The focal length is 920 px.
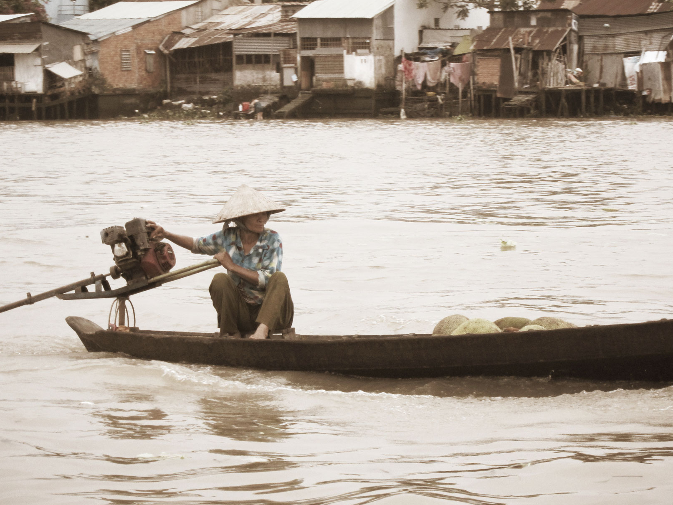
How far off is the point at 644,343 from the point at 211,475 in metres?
2.05

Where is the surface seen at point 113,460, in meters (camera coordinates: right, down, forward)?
(-0.87, 0.81, 3.57)

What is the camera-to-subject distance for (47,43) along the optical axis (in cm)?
3590

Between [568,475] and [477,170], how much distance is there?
518 inches

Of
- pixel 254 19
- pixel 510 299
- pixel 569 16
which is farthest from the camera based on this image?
pixel 254 19

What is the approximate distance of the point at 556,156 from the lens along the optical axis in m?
18.2

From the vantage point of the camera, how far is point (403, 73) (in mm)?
34148

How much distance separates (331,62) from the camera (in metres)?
35.2

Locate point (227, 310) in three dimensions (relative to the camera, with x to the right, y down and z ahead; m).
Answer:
(-0.59, 0.32, 4.96)

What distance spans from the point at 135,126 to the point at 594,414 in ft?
94.7

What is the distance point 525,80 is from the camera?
1285 inches

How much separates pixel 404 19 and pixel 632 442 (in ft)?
108

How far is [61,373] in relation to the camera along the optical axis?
5.16m

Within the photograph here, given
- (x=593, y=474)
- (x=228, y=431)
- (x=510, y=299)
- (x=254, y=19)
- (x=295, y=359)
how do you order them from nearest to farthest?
(x=593, y=474) → (x=228, y=431) → (x=295, y=359) → (x=510, y=299) → (x=254, y=19)

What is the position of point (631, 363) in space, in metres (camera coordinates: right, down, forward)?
(1.36, 0.51, 4.26)

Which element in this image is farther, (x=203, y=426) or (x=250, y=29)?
(x=250, y=29)

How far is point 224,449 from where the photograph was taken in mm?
3709

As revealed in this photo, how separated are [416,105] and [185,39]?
10.1 m

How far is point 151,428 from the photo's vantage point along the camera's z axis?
407cm

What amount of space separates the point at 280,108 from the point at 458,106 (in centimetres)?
690

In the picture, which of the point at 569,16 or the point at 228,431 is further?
the point at 569,16

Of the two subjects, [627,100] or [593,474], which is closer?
[593,474]

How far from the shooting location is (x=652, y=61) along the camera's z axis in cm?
3026
